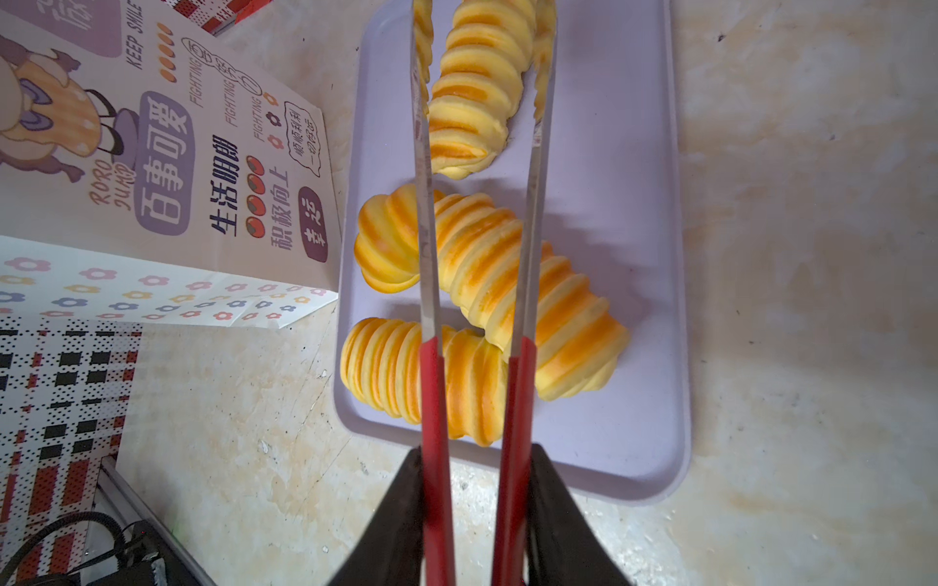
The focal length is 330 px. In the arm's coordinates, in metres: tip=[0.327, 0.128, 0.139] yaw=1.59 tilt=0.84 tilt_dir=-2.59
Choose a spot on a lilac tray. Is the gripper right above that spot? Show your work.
Lilac tray: pixel (613, 436)
Going straight down, the gripper lands at: (471, 473)
Gap right in the image ~ 0.022 m
Gap up in the image ~ -0.007 m (measured in the arm's xy plane; from this camera angle, the point appears above the landing spot)
Image right, in the arm's axes = (cos(yaw), sin(yaw)) = (cos(1.59), sin(1.59)) = (-0.019, 1.000)
Image up, in the arm's axes = (-sin(yaw), cos(yaw)) = (-1.000, -0.019)
Move = gap right * image right + gap up * image up = 0.022 * (-0.019, 1.000) + (-0.007) * (-1.000, -0.019) = (0.007, 0.022) m
Goal = tip + move = (0.327, 0.128) + (0.007, 0.022) = (0.334, 0.150) m
Length of the move = sqrt(0.007**2 + 0.022**2) = 0.023 m
Lined up (within 0.02 m)? 0.023 >= 0.02, so no
